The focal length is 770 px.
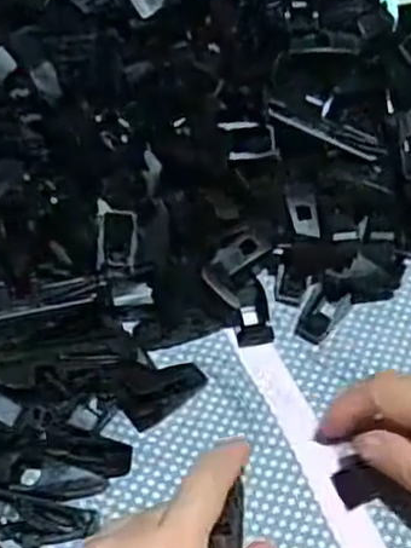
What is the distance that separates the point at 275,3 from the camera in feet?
1.511

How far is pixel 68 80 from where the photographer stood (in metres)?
0.435

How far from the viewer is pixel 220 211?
41.1cm

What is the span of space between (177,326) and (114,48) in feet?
0.522

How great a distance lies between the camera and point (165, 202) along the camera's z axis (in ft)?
1.339

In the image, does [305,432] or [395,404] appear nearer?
[395,404]

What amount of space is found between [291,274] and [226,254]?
3.5 centimetres

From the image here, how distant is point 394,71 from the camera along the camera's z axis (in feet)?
1.474

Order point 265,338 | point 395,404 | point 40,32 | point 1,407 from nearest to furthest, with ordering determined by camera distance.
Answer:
point 395,404
point 1,407
point 265,338
point 40,32

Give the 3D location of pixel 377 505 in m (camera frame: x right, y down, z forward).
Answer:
(0.077, 0.103, 0.332)

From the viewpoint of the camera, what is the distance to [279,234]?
0.413m

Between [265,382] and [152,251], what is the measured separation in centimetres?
8.7

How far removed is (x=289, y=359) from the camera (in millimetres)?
383

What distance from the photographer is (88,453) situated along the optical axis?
1.155 ft

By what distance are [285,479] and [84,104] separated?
220mm

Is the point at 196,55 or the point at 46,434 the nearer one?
the point at 46,434

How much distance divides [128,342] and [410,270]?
5.95 inches

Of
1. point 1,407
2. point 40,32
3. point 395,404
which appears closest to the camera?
point 395,404

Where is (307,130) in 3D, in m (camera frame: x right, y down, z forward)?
(0.055, -0.076, 0.427)

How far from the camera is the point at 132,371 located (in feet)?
1.230

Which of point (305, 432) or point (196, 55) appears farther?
point (196, 55)

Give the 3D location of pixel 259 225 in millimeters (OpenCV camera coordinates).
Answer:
(28, -25, 411)

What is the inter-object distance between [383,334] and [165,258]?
11.7 cm
